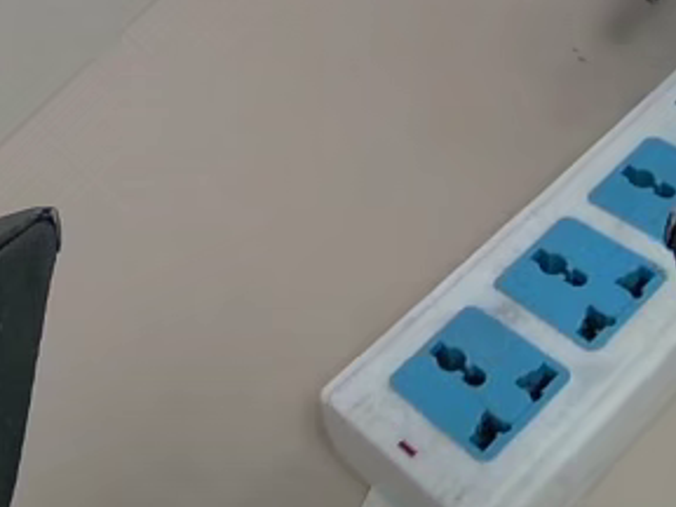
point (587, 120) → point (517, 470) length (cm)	15.5
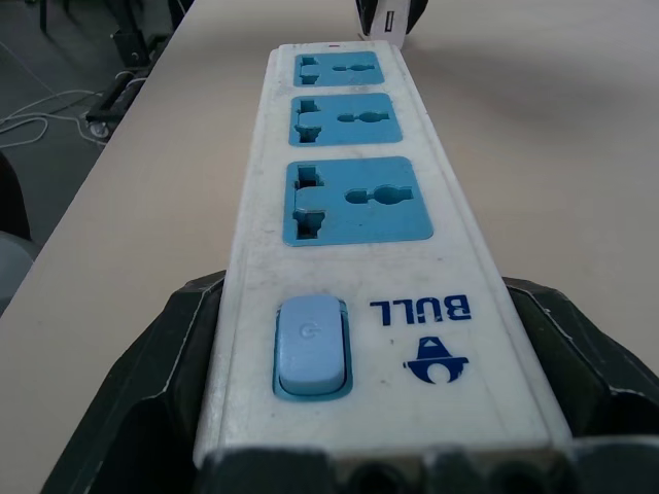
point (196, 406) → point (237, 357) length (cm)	1.0
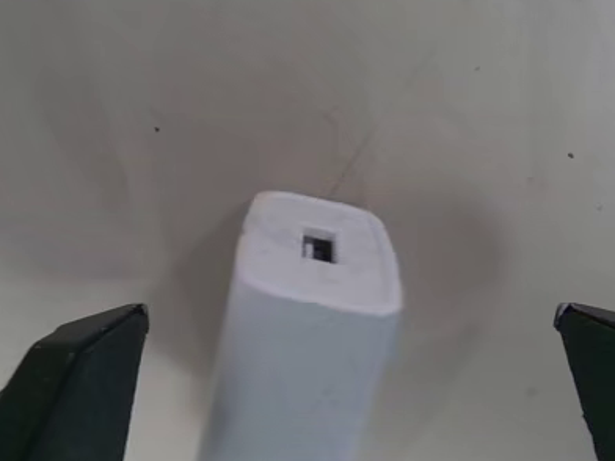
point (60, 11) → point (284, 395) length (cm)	6.4
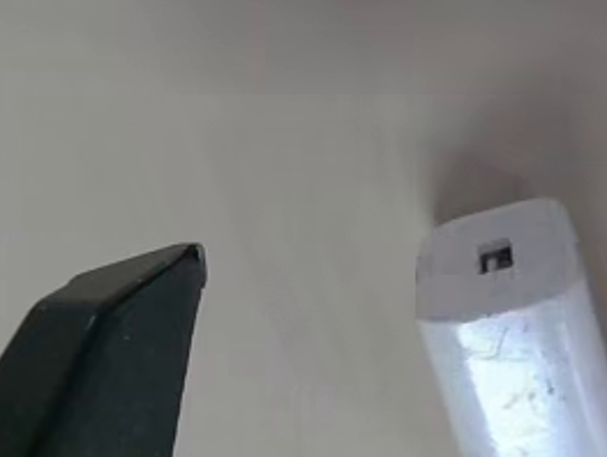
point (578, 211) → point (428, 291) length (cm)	2.9
